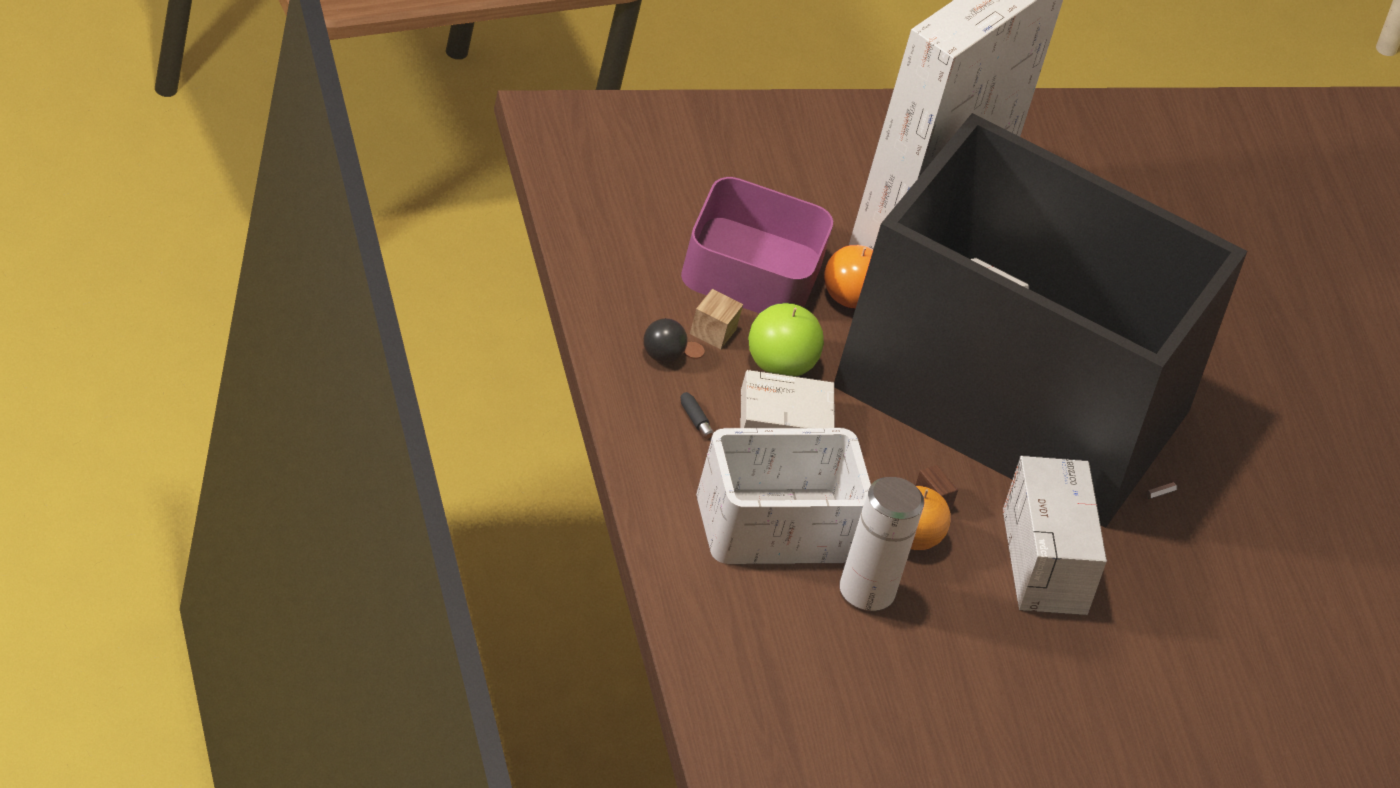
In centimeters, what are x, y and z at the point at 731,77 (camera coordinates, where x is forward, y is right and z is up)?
(666.7, 3.9, 39.6)

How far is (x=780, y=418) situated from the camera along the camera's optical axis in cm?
507.9

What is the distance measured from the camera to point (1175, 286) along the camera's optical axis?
513.8 centimetres

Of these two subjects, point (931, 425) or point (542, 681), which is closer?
point (931, 425)

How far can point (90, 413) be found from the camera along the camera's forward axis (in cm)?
604.7

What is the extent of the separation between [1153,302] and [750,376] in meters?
0.401

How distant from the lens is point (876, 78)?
671.9cm

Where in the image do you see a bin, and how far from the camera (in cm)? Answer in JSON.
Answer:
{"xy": [782, 495], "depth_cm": 504.4}

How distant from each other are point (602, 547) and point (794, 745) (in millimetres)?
1249

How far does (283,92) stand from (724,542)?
2.289ft

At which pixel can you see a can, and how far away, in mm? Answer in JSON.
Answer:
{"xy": [881, 543], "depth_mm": 4895}

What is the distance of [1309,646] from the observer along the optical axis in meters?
5.040

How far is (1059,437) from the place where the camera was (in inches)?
199.26

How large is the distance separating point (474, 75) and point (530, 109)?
1.221 m

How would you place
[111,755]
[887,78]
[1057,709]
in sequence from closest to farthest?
[1057,709]
[111,755]
[887,78]

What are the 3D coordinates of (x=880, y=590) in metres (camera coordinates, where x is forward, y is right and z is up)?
(4.939, 0.167, -0.182)

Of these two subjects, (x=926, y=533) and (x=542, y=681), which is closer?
(x=926, y=533)

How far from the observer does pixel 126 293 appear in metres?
6.194

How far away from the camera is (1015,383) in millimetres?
5049
